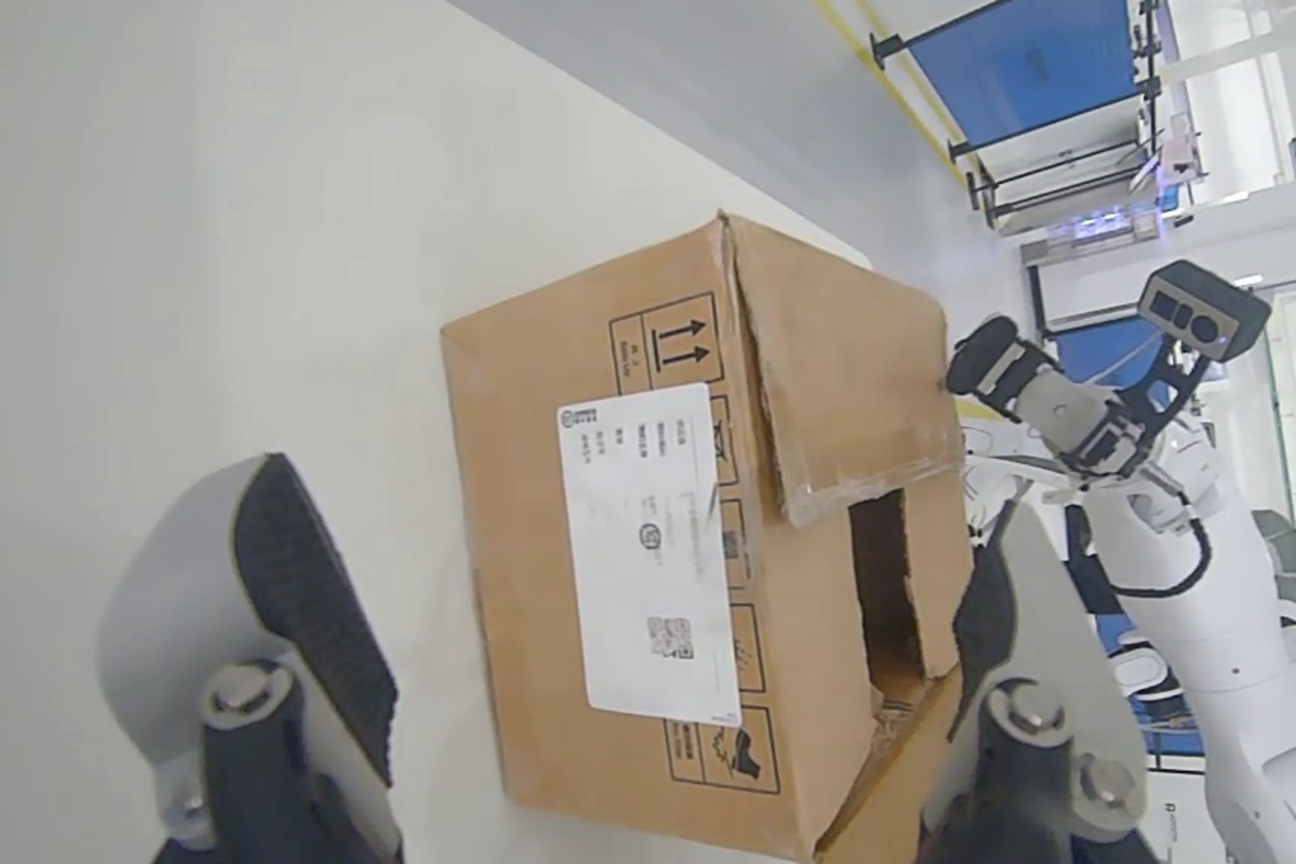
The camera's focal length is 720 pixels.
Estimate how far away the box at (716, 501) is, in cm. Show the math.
True size ~ 23.4 cm
Endpoints: (681, 236), (764, 852)
Size in the image = sqrt((764 - 681)**2 + (852 - 236)**2) = 622 px
Distance from the camera = focal length * true size / size in the image = 720 * 23.4 / 622 = 27.1 cm
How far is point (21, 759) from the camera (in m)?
0.207
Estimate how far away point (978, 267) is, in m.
4.254
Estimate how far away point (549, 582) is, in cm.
33.1
